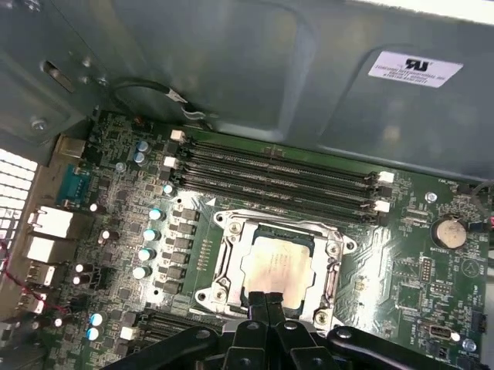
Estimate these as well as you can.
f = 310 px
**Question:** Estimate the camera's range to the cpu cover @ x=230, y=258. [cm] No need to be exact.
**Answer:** roughly 21cm

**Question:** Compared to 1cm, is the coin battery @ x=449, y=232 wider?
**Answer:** yes

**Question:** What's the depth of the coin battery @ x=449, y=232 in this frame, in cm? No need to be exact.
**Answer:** roughly 21cm

